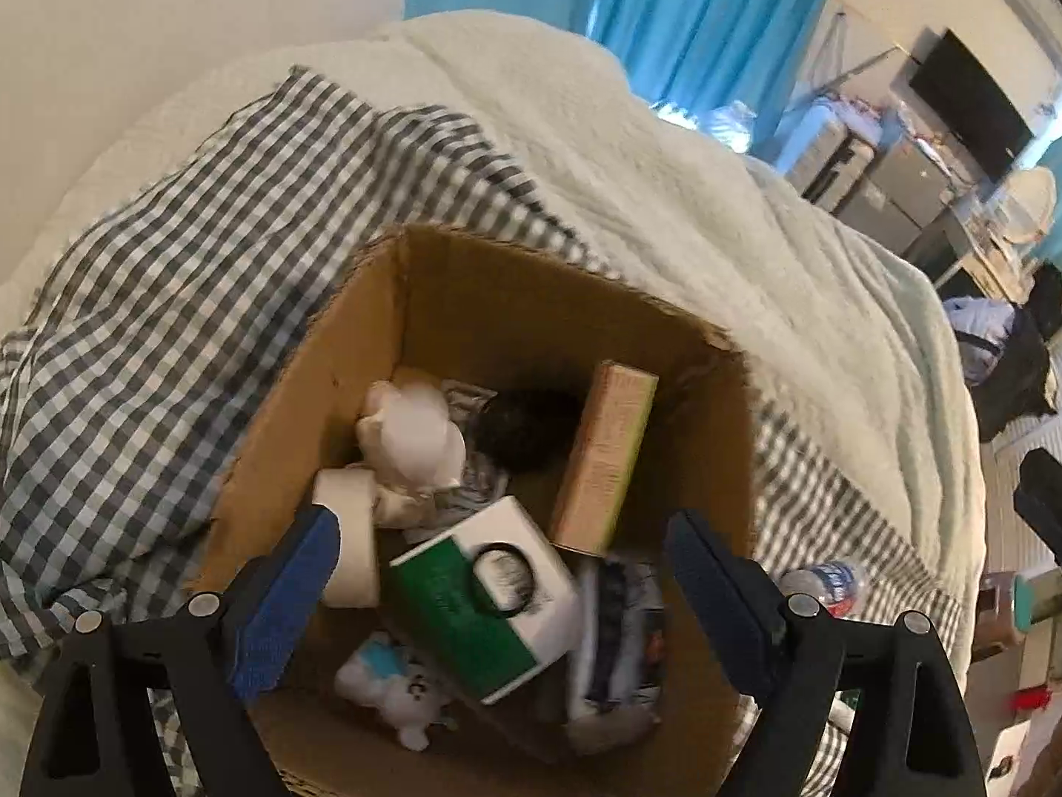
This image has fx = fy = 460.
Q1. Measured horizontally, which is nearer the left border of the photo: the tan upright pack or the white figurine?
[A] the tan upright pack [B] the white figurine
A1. B

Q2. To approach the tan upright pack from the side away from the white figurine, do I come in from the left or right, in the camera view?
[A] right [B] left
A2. A

